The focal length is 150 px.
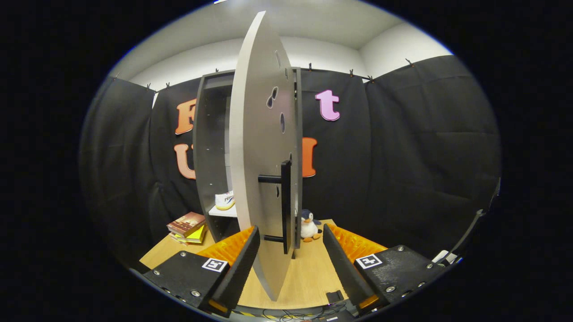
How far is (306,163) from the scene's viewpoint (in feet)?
3.189

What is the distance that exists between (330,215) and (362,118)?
2.917ft

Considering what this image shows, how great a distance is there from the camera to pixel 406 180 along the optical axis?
69.0 cm

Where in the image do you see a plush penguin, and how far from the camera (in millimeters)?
(308, 225), 732 millimeters

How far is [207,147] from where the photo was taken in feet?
1.638

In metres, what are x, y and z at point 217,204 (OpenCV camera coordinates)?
(-0.280, 0.165, 0.492)

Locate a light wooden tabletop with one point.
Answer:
(308,272)

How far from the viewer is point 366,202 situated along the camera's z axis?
3.530 ft

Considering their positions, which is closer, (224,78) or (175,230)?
(224,78)

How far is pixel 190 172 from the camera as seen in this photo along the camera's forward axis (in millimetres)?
844

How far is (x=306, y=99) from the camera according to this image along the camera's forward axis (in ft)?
2.990

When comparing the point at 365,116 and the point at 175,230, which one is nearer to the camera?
the point at 175,230

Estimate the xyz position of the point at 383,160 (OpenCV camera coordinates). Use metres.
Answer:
(0.662, -0.054, 0.902)

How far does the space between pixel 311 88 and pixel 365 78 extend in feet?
1.710

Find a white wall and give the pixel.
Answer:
[322,51]

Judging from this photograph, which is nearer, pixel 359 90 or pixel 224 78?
pixel 224 78

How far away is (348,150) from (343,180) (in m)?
0.258

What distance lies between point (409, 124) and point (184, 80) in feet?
5.716

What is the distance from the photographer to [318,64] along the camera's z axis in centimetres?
92.4

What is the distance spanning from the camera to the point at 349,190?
1.024 meters
